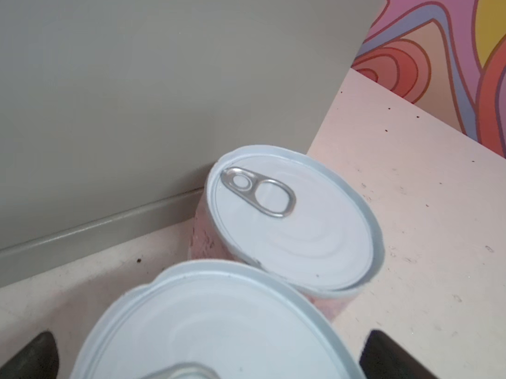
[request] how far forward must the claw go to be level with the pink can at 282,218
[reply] approximately 41 millimeters
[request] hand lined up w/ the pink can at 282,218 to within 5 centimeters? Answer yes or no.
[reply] yes
